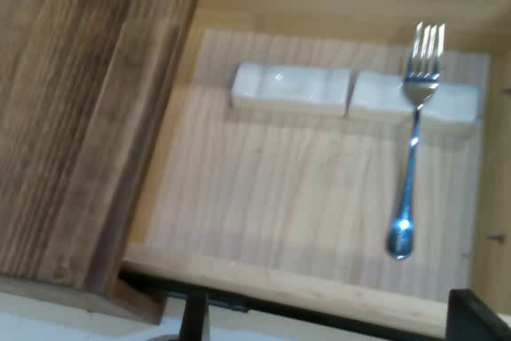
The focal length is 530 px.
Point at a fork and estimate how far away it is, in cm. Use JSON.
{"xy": [420, 82], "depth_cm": 46.6}
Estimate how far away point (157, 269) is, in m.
0.38
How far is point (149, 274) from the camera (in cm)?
39.9
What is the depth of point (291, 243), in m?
0.46
